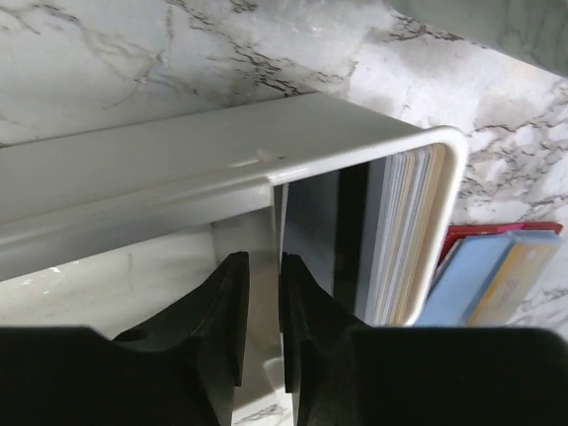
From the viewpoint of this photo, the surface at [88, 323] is 15.6 centimetres away.
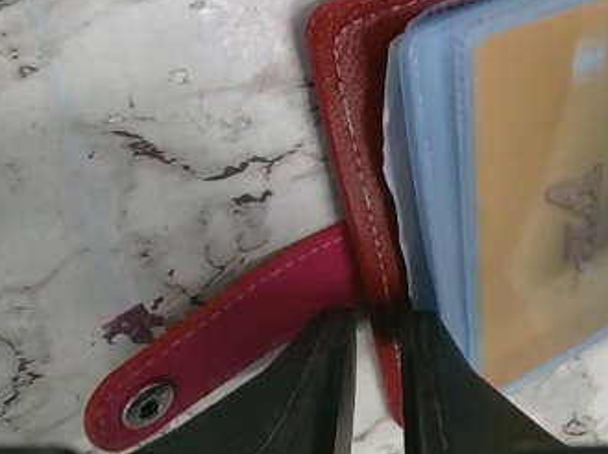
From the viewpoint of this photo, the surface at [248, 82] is 12.1 centimetres away.
